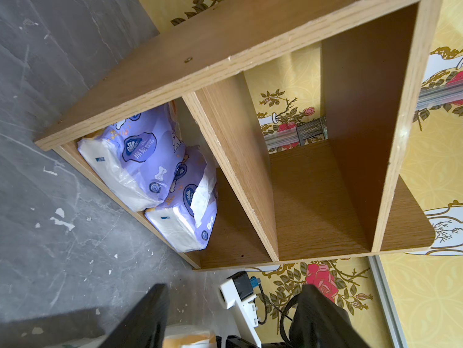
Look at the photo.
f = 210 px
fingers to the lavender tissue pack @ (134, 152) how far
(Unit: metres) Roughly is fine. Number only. 0.19
